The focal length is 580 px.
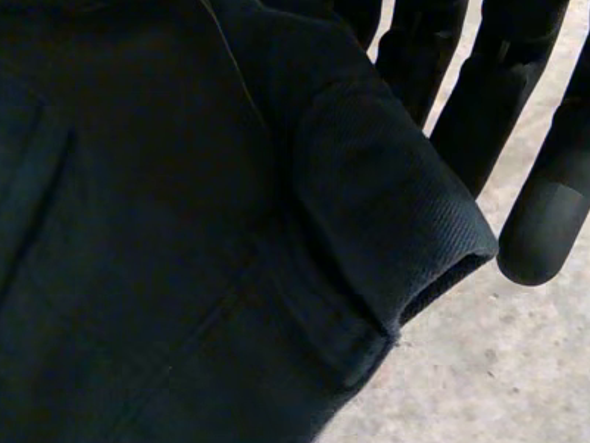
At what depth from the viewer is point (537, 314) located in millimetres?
621

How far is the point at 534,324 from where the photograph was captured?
620mm

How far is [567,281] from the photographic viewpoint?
62.0cm

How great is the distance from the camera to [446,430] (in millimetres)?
621

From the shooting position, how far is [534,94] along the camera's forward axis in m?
0.690

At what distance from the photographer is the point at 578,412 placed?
581 mm

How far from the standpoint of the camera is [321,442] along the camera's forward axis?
66.2 cm

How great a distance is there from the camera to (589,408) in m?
0.578

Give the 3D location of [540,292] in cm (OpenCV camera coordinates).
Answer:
(27.7, 7.9, 62.7)

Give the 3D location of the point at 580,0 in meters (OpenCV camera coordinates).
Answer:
(0.351, -0.273, 0.701)

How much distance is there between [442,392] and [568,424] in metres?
0.139

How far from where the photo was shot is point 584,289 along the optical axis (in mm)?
612

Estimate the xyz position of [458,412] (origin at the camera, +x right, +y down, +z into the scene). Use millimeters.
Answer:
(182, 214, 622)
